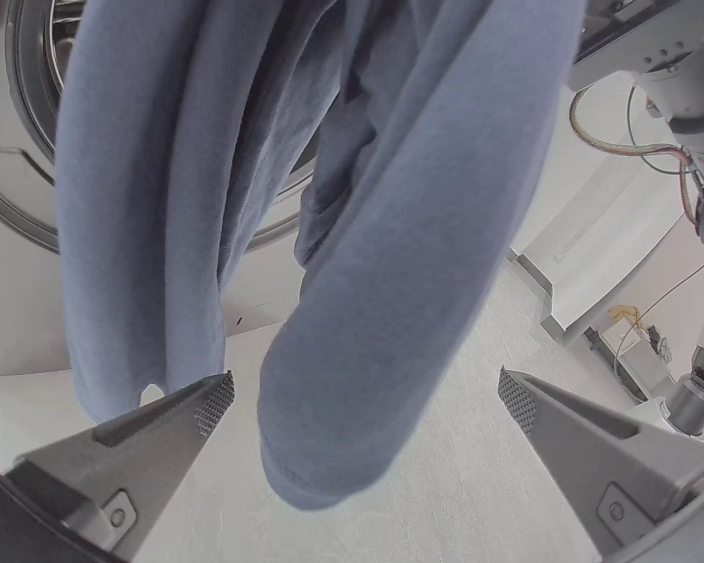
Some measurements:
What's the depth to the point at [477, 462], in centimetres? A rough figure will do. 63 centimetres
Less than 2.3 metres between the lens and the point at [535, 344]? yes
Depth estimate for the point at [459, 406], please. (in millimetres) 740 millimetres
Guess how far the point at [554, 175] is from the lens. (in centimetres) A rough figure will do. 186 centimetres
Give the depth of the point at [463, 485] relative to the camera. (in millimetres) 560 millimetres
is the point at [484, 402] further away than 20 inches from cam yes
